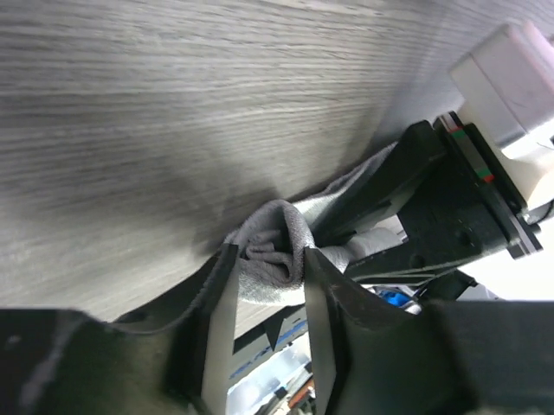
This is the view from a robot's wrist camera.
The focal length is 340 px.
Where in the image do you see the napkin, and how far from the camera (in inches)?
(x=275, y=238), 6.8 in
